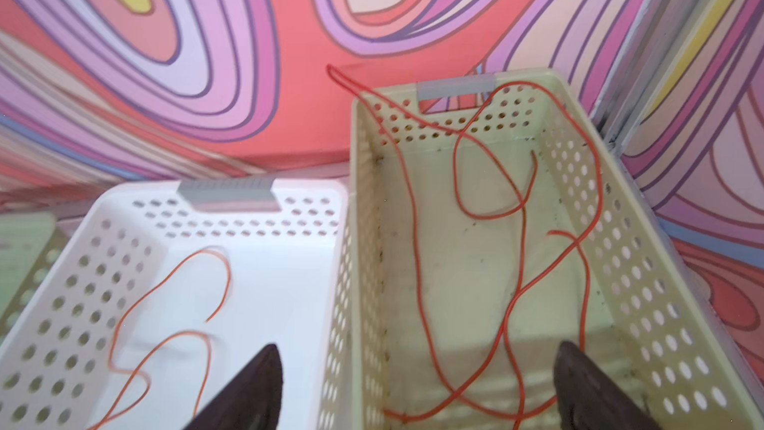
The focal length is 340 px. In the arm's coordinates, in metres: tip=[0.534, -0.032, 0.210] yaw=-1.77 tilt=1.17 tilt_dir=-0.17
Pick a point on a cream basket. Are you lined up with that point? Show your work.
Cream basket: at (628, 259)
Going straight down, the gripper lands at: (424, 426)
Offset right in the image: about 0.157 m
Offset up in the image: about 0.091 m
Image right, in the arm's axes = (cos(yaw), sin(yaw)) = (cos(-1.77), sin(-1.77)) = (-0.198, -0.980)
Image up, in the arm's axes = (-sin(yaw), cos(yaw)) = (0.980, -0.198)
Move = offset right * image right + offset up * image up = 0.157 * (-0.198, -0.980) + 0.091 * (0.980, -0.198) = (0.058, -0.172) m
New position = tip + move = (0.534, -0.032) + (0.058, -0.172) = (0.592, -0.204) m
Distance to move = sqrt(0.058^2 + (-0.172)^2) = 0.182 m
Lined up (within 0.02 m)? 0.182 >= 0.02, so no
